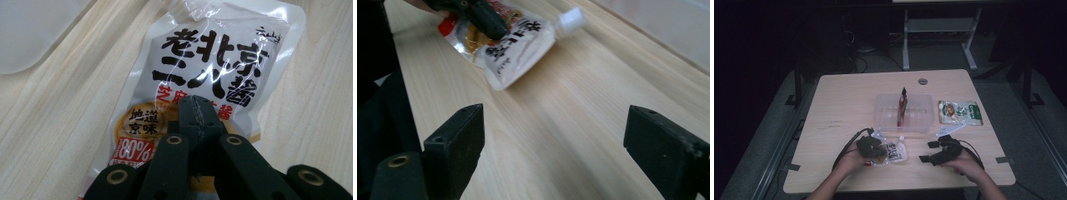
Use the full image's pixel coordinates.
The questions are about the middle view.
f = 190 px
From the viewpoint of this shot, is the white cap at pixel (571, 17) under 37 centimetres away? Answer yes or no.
yes
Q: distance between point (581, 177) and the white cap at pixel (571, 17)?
about 0.128 metres
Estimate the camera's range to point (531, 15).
about 0.216 metres
